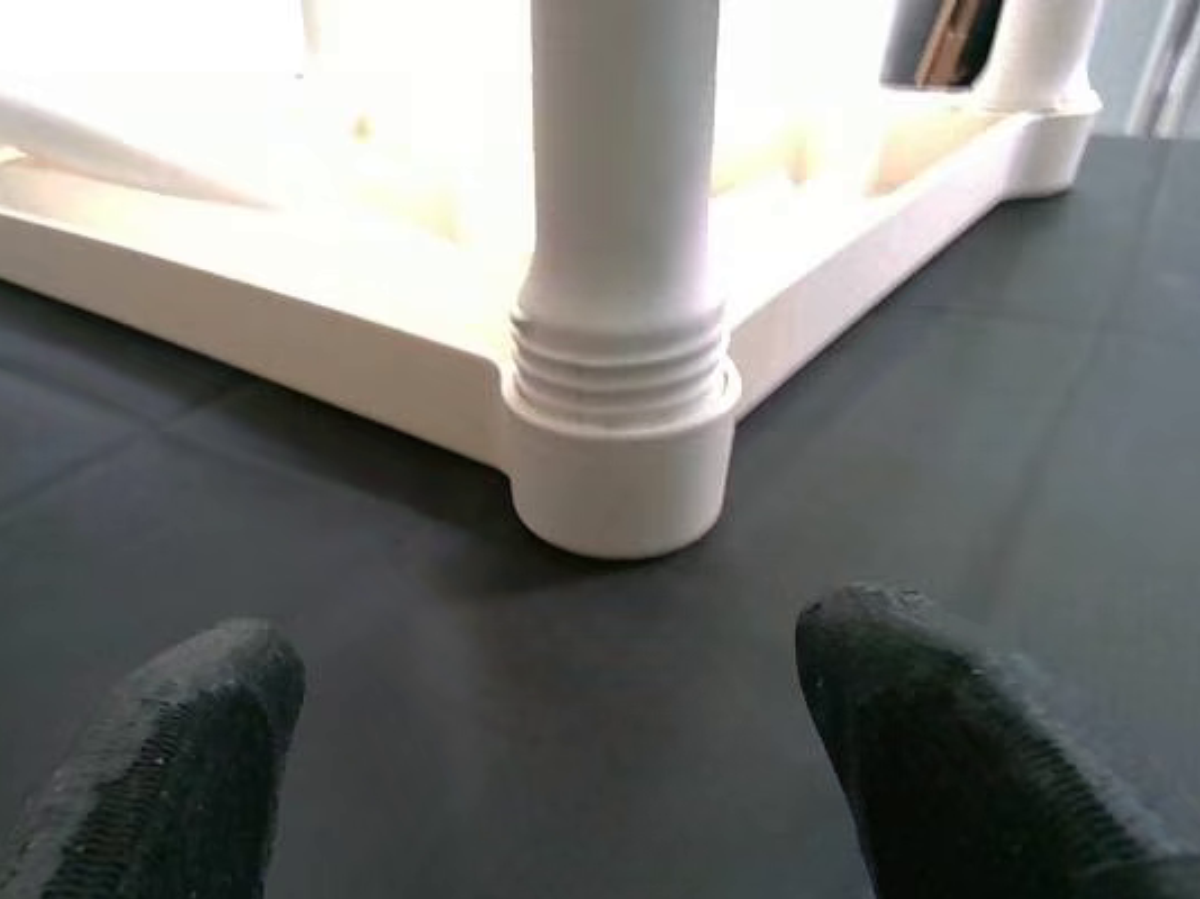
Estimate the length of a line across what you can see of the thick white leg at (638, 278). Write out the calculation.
Physical span ≈ 4.2 cm
Edges: (526, 278), (715, 278)
Apparent span = 715 - 526 = 189 px
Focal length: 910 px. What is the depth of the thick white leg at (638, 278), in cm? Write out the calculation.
Depth = focal length * physical span / apparent span = 910 * 4.2 / 189 = 20.2 cm
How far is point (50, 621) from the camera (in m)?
0.220
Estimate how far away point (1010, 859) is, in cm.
6.6
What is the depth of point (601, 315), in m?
0.196
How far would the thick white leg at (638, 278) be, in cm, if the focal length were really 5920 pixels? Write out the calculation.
Depth = focal length * physical span / apparent span = 5920 * 4.2 / 189 = 131.6 cm
